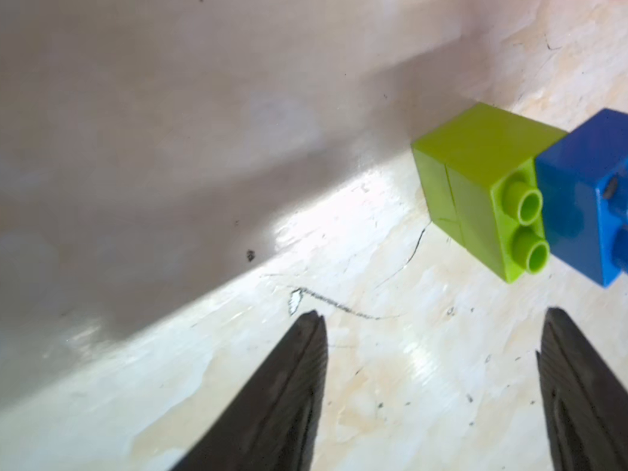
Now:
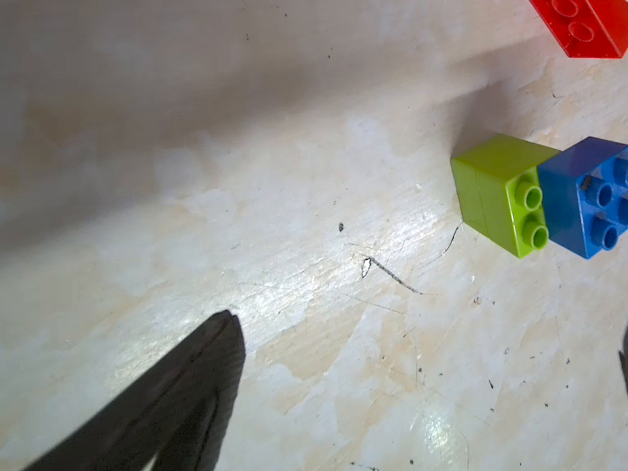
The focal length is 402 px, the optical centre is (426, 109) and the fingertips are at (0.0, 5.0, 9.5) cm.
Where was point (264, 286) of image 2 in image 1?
[130, 358]
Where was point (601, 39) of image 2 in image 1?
out of view
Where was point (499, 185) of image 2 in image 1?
[481, 191]
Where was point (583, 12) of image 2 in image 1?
out of view
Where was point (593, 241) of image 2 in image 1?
[615, 263]
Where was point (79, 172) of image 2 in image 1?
out of view
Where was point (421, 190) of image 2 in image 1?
[371, 189]
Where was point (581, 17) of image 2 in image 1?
out of view
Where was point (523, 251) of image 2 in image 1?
[513, 274]
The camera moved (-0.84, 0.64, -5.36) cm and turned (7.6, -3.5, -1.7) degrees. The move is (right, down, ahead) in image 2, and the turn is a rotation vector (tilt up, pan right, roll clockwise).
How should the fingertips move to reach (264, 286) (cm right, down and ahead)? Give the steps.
In image 1: (130, 358)
Lens distortion: small
With the camera's turn undone = (130, 358) rotated by (-7.6, 3.5, 1.7) degrees = (133, 416)
Disparity in x = 133 - 264 = -131 px
Pixels from centre = 133 - 426 = -293 px
Depth = (focal length * move right - pixels from centre * move ahead) / disparity = (402 * (-0.84) - (-293) * (-5.36)) / (-131) = (-337.68 - 1570.48) / (-131) = -1908.16 / (-131) = 14.6 cm
Right of the camera ≈ -5.9 cm
Down from the camera ≈ 6.0 cm
From the fingertips = (right, down, depth) - fingertips = (-5.9, 6.0, 14.6) - (0.0, 5.0, 9.5) = (-5.9, 1.0, 5.1) cm
Between the fingers? no
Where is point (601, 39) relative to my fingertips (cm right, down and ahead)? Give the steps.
In image 1: out of view, so can't triangulate
Estimated depth ≈ 19.2 cm
Right of the camera ≈ 8.4 cm
Down from the camera ≈ -3.1 cm
From the fingertips = (right, down, depth) - fingertips = (8.4, -3.1, 19.2) - (0.0, 5.0, 9.5) = (8.4, -8.1, 9.7) cm
Between the fingers? no
